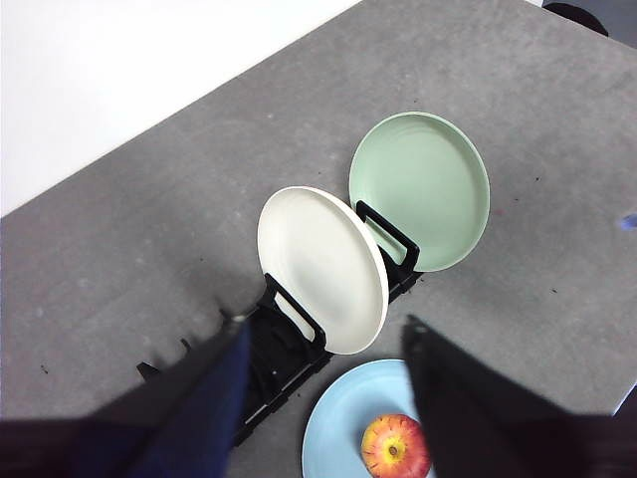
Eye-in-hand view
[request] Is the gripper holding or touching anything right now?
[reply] No, it doesn't appear to be holding anything.
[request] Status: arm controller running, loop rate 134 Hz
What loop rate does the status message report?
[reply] The reported loop rate is 134 Hz.
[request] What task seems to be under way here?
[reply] Possibly putting plates in a rack
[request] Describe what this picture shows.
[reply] A black rack with a white plate standing in it sits on a grey surface, with a green plate on one side and a blue plate with a red apple on the other.
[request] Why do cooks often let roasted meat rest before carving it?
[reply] Resting helps the meat keep more of its juices when it is cut.
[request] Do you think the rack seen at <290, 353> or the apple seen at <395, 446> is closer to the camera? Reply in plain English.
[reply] Depth-wise, of the rack seen at <290, 353> and the apple seen at <395, 446>, the nearer is the apple.
